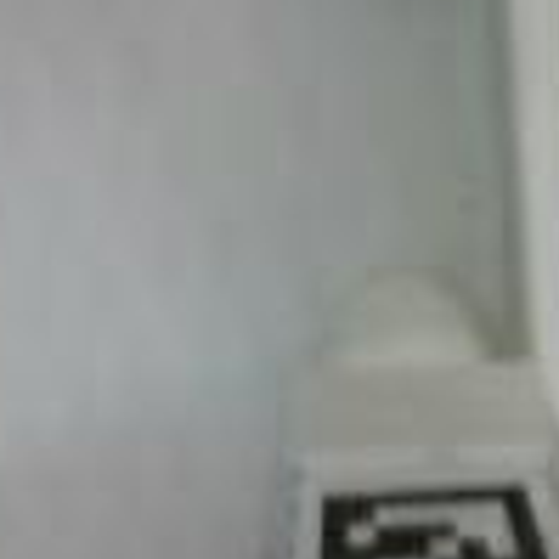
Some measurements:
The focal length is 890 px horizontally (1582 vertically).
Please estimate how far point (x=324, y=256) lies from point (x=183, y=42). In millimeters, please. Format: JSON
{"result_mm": 29}
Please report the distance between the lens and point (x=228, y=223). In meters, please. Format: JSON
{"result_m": 0.143}
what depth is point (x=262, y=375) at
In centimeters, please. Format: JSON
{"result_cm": 14.5}
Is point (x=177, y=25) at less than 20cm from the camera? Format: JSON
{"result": true}
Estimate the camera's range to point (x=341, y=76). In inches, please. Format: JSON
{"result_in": 5.4}
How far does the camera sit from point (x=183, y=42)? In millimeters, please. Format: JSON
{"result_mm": 141}
